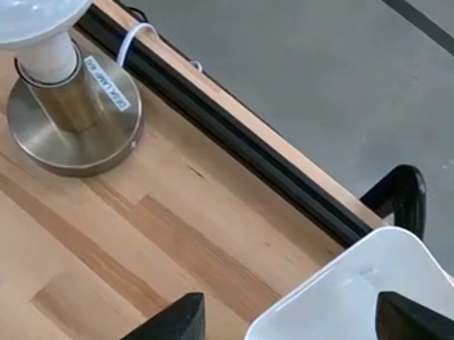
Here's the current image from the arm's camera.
Identify whether the white tray seen at column 409, row 280 is left or right of the gripper in the image. Answer in a sentence.
From the hand's current position, the white tray seen at column 409, row 280 is to the right.

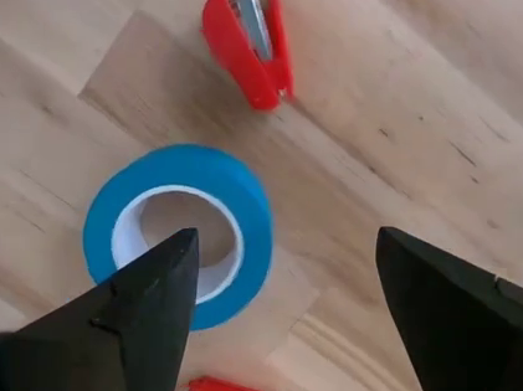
Identify whether the small red stapler seen at column 251, row 31 is left or right of the gripper in the image. Answer in a sentence.
From the hand's current position, the small red stapler seen at column 251, row 31 is to the left.

